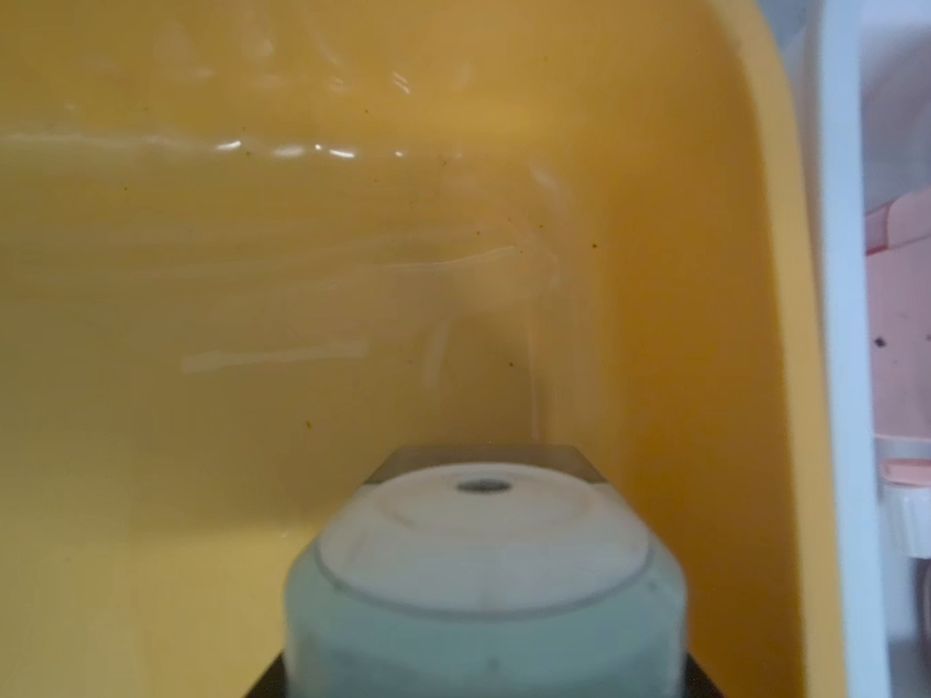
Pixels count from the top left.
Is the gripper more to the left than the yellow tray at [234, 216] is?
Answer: No
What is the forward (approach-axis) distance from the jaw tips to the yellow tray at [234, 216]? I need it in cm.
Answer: 7.5
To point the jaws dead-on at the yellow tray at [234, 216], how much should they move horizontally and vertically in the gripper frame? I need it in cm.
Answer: left: 7.0 / up: 6.4
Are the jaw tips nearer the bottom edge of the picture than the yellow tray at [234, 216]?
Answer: Yes
